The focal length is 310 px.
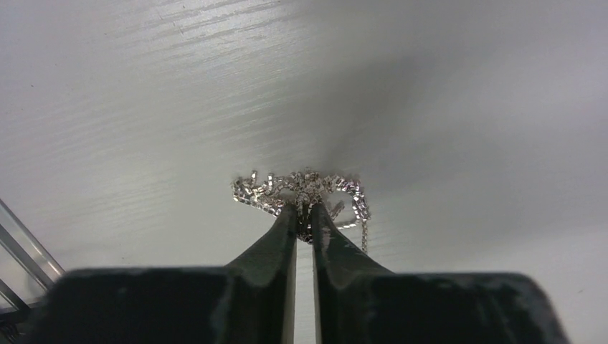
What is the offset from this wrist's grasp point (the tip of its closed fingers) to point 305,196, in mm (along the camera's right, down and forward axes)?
(0, -7, 1)

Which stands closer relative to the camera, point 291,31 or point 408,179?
point 291,31

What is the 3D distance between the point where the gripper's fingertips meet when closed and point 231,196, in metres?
0.037

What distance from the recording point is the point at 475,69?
121 mm

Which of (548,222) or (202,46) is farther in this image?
(548,222)

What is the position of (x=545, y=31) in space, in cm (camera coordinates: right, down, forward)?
(8.8, -5.3, 11.4)

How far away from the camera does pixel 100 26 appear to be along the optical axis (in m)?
0.117

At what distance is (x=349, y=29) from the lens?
11.6cm

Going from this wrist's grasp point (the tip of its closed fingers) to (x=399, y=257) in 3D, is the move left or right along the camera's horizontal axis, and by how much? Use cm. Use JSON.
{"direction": "right", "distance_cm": 5.1}

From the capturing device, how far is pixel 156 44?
12.0cm

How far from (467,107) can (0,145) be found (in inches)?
8.26

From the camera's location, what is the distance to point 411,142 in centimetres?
13.6

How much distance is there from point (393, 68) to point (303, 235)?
0.078 metres

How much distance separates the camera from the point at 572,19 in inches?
4.42

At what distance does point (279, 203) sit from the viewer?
0.152 m

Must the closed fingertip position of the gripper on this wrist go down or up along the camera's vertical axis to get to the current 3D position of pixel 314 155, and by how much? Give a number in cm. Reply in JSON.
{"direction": "up", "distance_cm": 2.6}

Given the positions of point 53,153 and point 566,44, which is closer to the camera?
point 566,44

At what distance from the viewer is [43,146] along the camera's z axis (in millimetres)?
142

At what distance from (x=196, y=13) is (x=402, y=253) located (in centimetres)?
14.8

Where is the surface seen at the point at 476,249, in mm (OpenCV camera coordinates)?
(89, 41, 164)

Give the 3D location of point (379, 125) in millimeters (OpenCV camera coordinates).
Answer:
(30, -20, 133)

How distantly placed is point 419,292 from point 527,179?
14.3 centimetres

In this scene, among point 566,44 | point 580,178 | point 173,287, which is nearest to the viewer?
point 173,287

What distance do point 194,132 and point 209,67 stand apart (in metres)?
0.030

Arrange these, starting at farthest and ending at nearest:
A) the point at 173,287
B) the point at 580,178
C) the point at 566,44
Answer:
the point at 580,178
the point at 566,44
the point at 173,287

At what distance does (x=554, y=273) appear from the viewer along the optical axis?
6.72 inches
